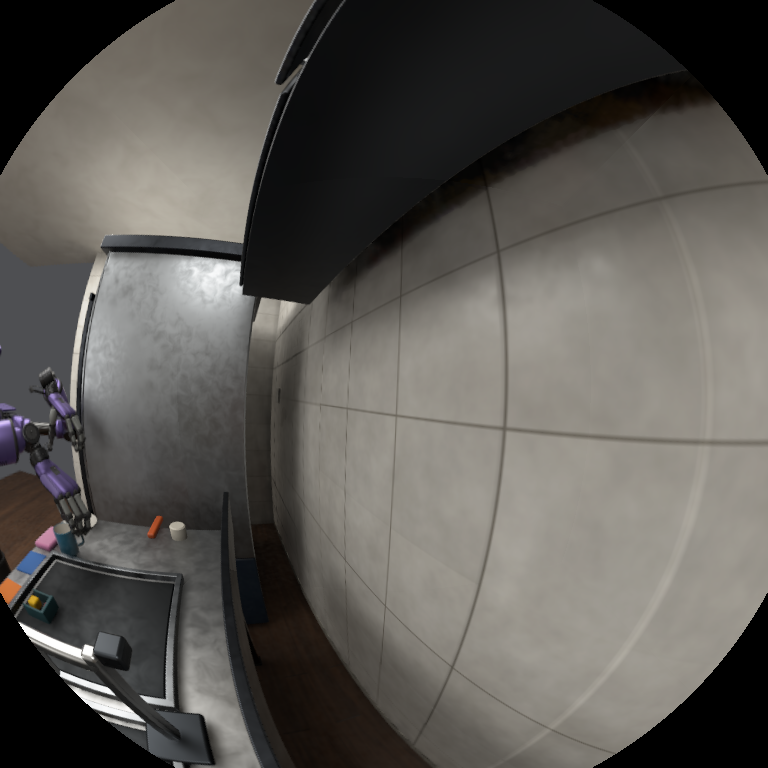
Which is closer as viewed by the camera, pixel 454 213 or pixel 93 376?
pixel 454 213

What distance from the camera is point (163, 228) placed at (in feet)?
5.086

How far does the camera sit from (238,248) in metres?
1.087

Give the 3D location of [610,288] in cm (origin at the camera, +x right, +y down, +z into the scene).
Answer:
(28.9, -12.2, 23.2)

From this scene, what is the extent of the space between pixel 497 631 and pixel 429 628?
222 millimetres

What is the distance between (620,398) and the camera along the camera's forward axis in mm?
225

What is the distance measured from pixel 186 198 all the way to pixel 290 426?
2023mm

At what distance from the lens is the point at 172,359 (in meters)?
0.970

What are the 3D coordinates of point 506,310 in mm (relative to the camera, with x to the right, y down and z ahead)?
(198, -119, 382)

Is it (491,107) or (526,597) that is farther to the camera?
(526,597)

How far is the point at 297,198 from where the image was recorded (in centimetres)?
44.3

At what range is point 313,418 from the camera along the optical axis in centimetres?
123.2

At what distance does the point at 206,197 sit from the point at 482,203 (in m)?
2.133

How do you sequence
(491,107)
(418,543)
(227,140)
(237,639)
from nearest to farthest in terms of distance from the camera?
(491,107), (237,639), (418,543), (227,140)

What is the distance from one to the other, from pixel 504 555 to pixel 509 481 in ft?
0.429

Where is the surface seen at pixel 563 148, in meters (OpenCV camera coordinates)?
(0.305, -0.400, 0.241)

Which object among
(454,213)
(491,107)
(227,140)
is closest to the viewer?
(491,107)

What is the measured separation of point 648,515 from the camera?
16.6 centimetres

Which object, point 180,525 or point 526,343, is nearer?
point 526,343

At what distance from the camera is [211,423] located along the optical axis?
42.16 inches

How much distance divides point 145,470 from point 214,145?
1887mm

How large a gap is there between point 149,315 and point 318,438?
1060 mm

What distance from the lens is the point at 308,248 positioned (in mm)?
659
